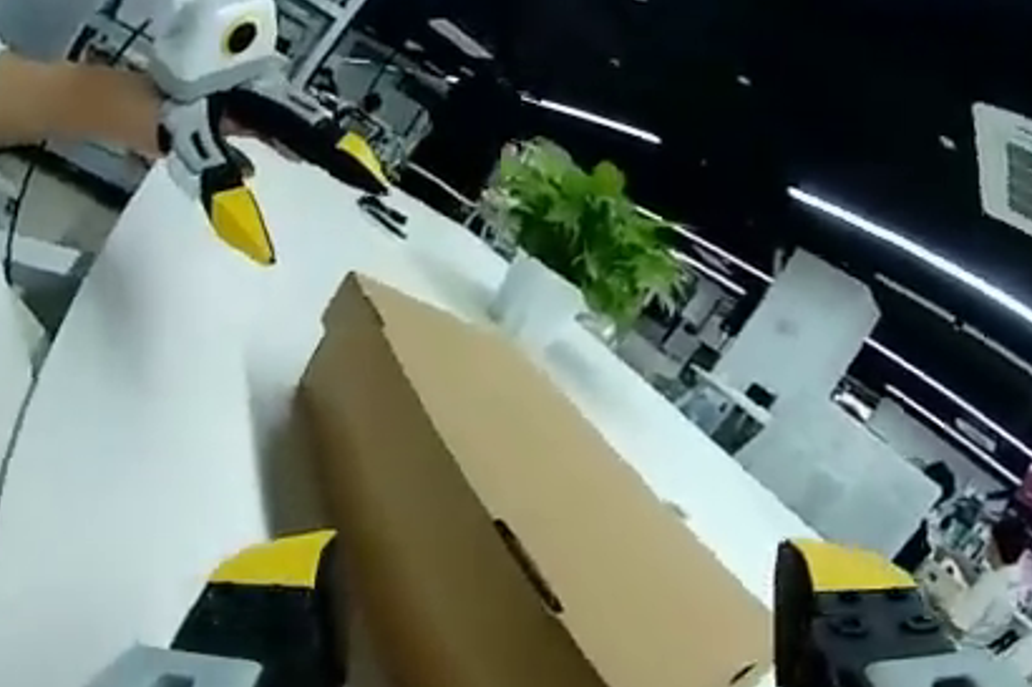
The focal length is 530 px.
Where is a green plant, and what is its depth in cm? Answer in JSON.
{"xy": [577, 220], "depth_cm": 85.4}
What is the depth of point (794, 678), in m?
0.067
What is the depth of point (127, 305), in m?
0.266
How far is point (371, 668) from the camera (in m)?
0.173
